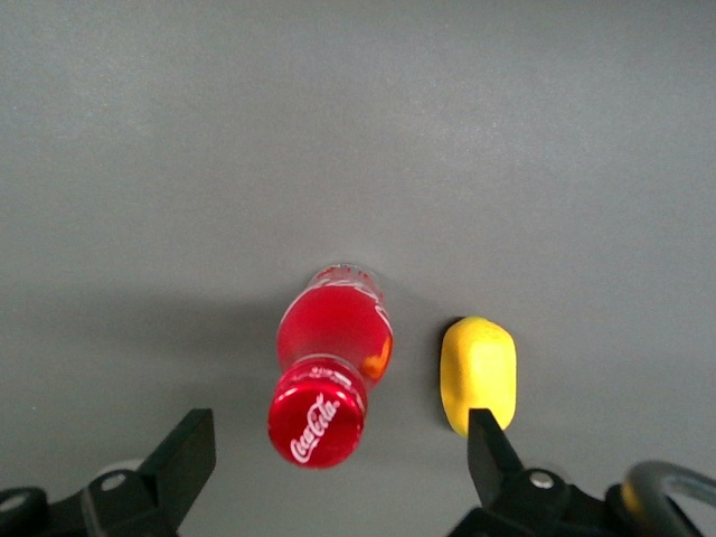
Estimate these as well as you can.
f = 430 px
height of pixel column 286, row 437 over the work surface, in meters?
It's 0.185 m up.
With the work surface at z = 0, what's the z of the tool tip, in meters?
The drop is 0.148 m.
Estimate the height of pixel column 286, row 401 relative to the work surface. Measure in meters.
It's 0.185 m up.
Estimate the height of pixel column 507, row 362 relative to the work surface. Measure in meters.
Its height is 0.042 m.
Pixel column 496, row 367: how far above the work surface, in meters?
It's 0.045 m up.
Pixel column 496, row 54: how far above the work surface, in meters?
Its height is 0.000 m.
